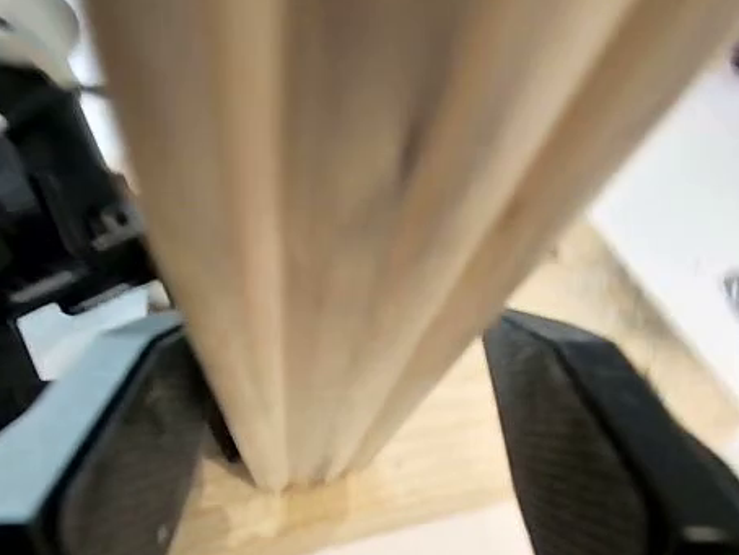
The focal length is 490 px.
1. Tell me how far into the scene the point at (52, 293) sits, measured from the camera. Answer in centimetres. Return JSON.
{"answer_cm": 15.9}
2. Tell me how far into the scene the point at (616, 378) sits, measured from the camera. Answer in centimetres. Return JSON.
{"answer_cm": 6.7}
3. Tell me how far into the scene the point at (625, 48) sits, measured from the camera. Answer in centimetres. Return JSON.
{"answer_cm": 5.4}
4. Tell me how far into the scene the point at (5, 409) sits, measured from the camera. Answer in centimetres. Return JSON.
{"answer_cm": 14.8}
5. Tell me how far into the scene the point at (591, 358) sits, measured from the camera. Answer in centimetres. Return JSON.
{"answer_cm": 7.0}
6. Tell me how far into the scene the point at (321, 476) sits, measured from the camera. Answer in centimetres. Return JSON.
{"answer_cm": 16.4}
